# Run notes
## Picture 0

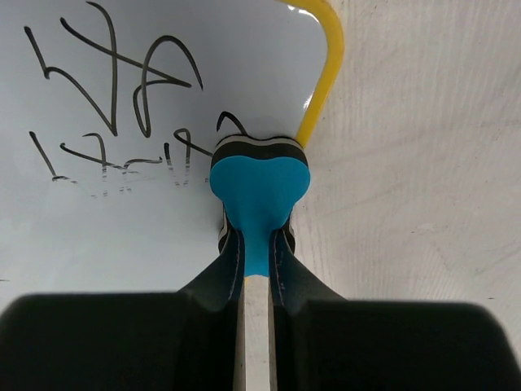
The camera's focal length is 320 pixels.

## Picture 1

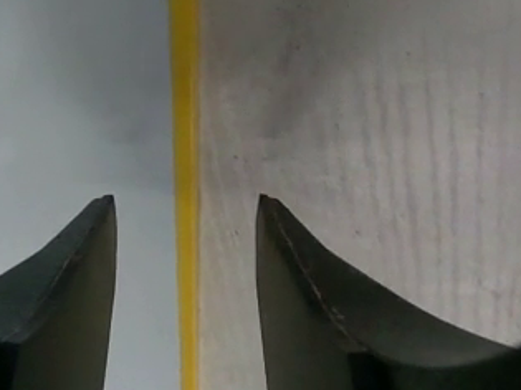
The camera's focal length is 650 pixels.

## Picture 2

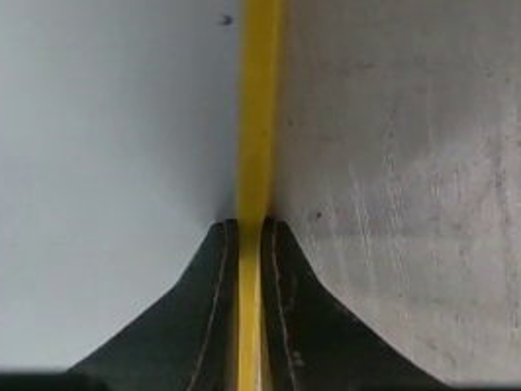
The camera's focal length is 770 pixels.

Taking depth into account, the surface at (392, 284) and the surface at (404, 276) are 0.004 m apart.
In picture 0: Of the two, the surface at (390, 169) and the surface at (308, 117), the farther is the surface at (390, 169).
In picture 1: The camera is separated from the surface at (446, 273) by 0.184 m.
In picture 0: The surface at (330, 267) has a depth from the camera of 0.198 m.
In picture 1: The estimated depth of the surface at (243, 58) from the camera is 0.142 m.
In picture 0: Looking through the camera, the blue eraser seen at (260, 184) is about 0.133 m away.
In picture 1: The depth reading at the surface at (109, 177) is 0.176 m.
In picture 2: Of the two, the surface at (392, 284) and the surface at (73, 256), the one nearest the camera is the surface at (392, 284).
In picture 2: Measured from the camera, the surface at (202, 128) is 0.138 m away.
